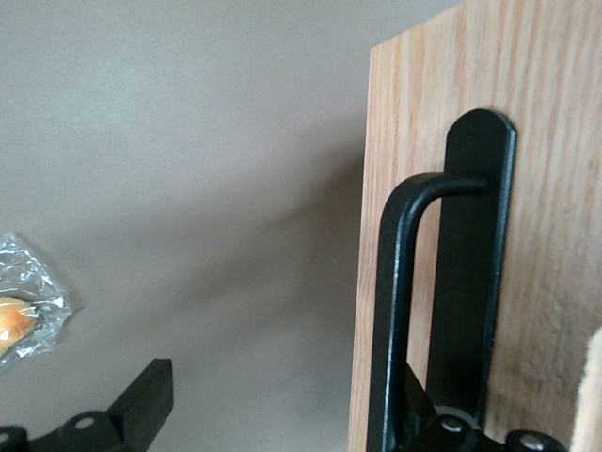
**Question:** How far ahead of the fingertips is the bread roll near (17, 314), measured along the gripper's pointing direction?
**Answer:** ~11.7 cm.

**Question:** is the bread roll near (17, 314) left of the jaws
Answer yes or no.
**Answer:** Yes.

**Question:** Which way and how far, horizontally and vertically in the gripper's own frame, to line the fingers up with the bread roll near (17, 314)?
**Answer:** Left 21.1 cm and down 3.3 cm.

